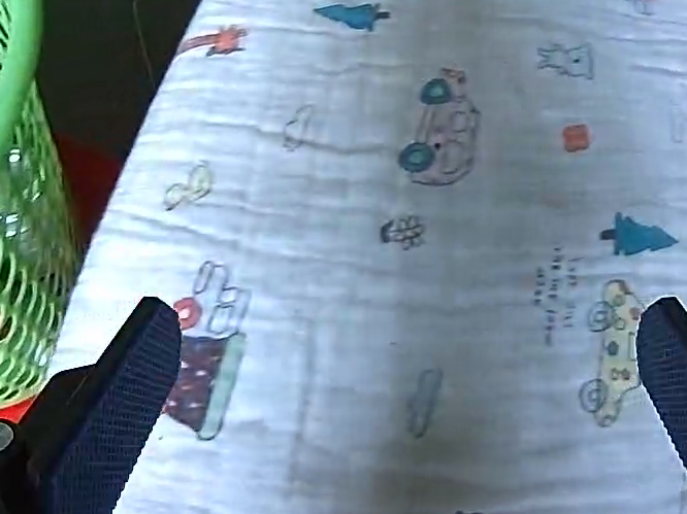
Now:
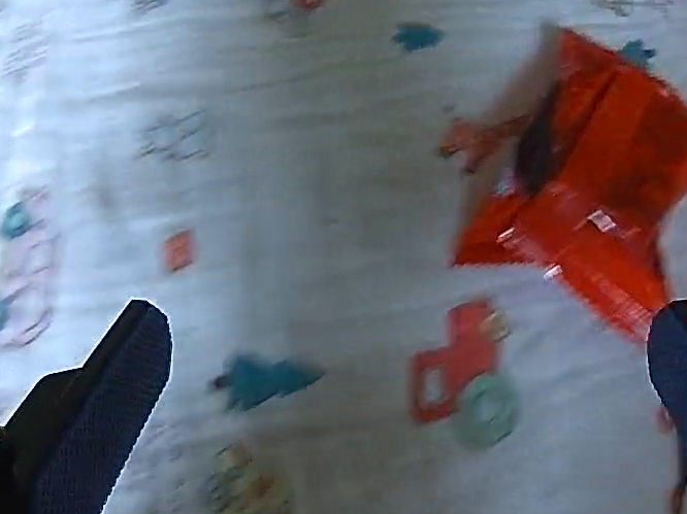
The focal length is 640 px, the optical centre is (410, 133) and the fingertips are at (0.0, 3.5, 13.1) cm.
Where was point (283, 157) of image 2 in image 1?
[642, 91]
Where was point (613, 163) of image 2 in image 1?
out of view
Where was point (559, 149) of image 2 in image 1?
out of view
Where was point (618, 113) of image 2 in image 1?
out of view
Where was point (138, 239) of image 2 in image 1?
[543, 123]
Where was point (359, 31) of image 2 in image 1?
[683, 21]
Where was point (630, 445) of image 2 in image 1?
out of view
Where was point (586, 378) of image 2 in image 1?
out of view
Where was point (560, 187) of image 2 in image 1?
out of view
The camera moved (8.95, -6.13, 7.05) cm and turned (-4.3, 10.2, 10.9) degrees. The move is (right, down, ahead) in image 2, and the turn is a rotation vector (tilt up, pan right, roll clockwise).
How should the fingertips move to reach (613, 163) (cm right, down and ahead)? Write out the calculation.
In image 1: out of view, so can't triangulate
Estimated depth ≈ 18.3 cm
Right of the camera ≈ 6.0 cm
Down from the camera ≈ 0.9 cm
From the fingertips = (right, down, depth) - fingertips = (6.0, 0.9, 18.3) - (0.0, 3.5, 13.1) = (6.0, -2.6, 5.2) cm
Would the fingertips close on that exact spot? no
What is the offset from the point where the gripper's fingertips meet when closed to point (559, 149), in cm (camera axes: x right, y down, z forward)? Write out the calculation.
In image 1: out of view, so can't triangulate
Estimated depth ≈ 18.6 cm
Right of the camera = (x - centre x) × depth / focal length = (559 - 410) × 18.6 / 640 = 4.3 cm
Down from the camera = (y - centre y) × depth / focal length = (149 - 133) × 18.6 / 640 = 0.5 cm
From the fingertips = (right, down, depth) - fingertips = (4.3, 0.5, 18.6) - (0.0, 3.5, 13.1) = (4.3, -3.0, 5.5) cm
Would the fingertips close on that exact spot? no
